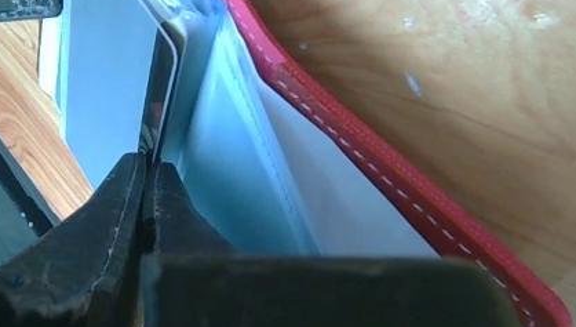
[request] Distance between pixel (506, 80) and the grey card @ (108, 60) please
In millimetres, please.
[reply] 92 millimetres
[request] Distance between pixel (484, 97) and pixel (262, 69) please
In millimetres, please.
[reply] 38 millimetres
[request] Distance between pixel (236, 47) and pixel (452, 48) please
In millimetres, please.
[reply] 39 millimetres
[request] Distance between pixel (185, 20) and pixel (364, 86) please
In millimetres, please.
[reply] 37 millimetres
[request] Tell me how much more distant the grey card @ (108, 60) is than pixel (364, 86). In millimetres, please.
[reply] 28 millimetres
